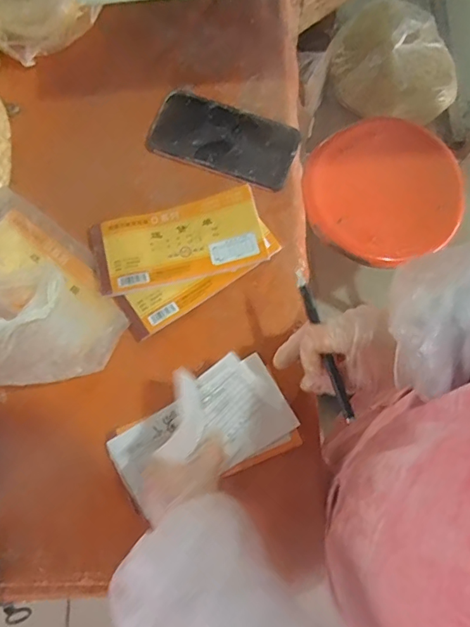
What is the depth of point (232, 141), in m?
0.535
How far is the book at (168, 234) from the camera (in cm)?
51.5
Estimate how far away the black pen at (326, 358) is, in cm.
40.9
